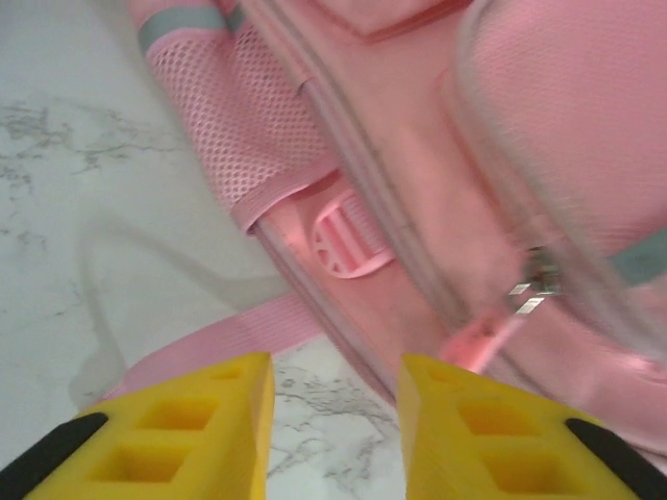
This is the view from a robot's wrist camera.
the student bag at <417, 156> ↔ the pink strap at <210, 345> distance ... 12.6 cm
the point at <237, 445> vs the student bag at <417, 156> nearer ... The point at <237, 445>
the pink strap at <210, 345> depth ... 18.9 cm
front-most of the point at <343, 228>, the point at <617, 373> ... The point at <617, 373>
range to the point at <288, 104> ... 17.1 cm
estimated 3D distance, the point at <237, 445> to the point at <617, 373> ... 11.7 cm
